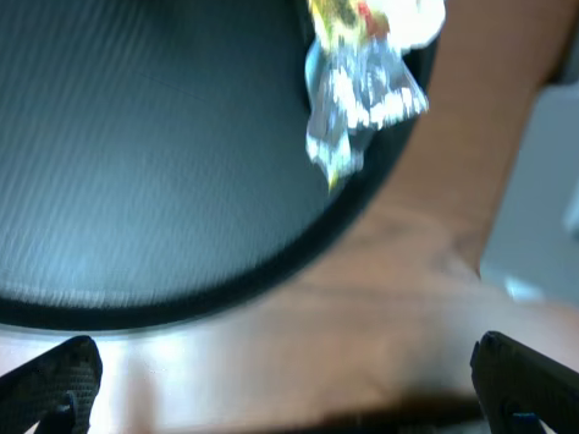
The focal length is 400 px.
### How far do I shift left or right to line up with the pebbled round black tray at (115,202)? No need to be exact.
4 in left

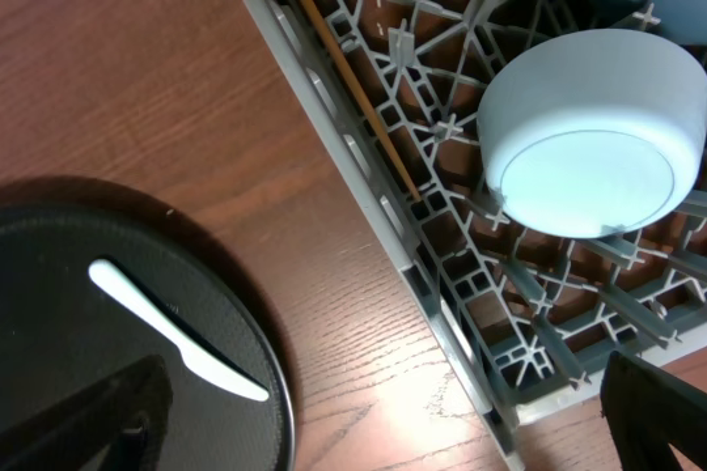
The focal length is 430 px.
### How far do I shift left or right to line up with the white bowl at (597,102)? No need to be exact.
4 in right

